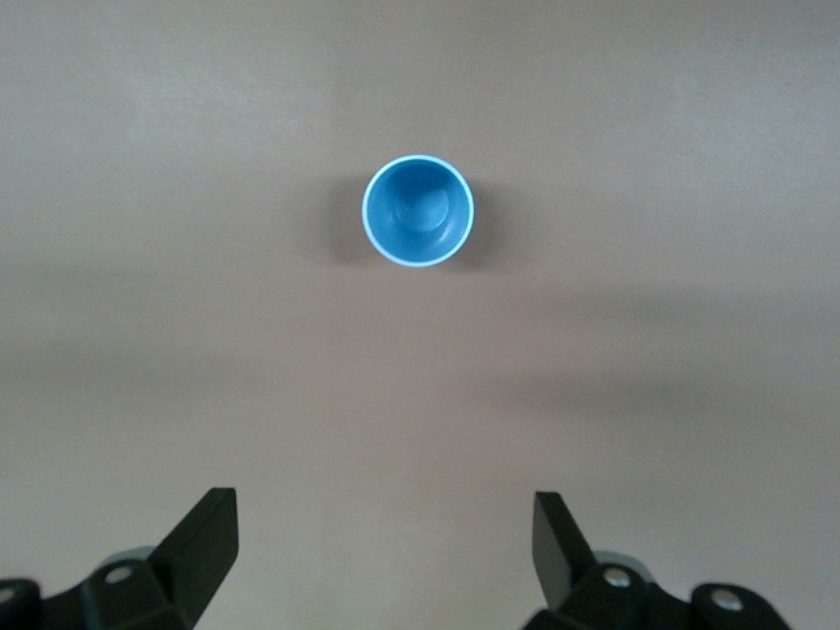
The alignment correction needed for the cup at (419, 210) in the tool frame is 1.0 cm to the right and 12.0 cm up.
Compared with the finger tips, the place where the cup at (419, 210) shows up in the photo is higher.
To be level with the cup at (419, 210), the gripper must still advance 30.8 cm.
